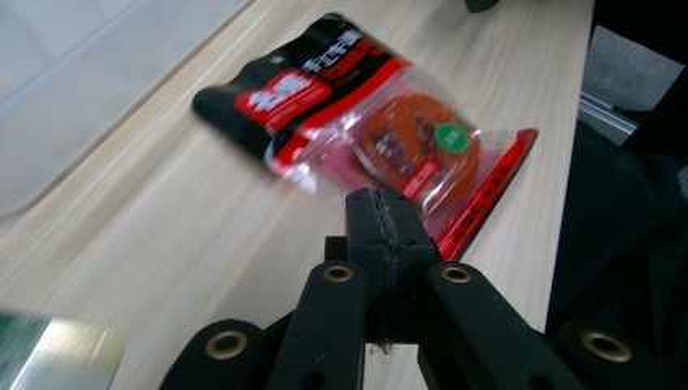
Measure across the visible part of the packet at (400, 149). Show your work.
Actual size ≈ 15.0 cm
Endpoints: (251, 61), (493, 204)
Size in pixels = √((493 − 251)² + (204 − 61)²) = 281 px
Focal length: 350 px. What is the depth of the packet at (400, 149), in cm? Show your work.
Depth = focal length × actual size ÷ size in pixels = 350 × 15.0 ÷ 281 = 18.7 cm
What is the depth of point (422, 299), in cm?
7.5
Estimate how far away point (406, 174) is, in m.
0.16
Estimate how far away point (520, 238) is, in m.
0.18
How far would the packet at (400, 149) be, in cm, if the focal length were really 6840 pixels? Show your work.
Depth = focal length × actual size ÷ size in pixels = 6840 × 15.0 ÷ 281 = 365.1 cm
